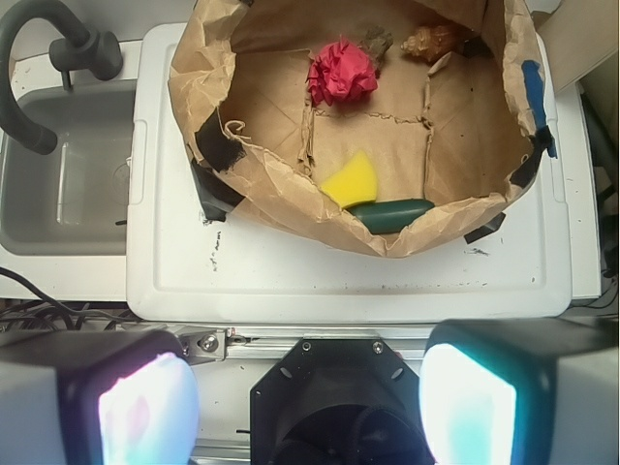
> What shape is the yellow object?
Roughly a wedge
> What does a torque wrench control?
How tightly a fastener is turned
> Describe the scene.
An open brown paper bag sits on a white plastic lid, holding a crumpled red item, a yellow piece, a dark green rounded object and a brownish lumpy item. A grey sink with a dark tap is on the left. Two glowing gripper fingers show at the bottom.
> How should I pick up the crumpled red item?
Grip it gently so that it doesn't get crushed or torn.
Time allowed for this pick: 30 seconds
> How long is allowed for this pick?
30 seconds
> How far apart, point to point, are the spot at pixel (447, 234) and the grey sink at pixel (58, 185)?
About 43.4 cm
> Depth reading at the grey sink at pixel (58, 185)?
About 37.9 cm
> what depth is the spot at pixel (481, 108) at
About 28.5 cm
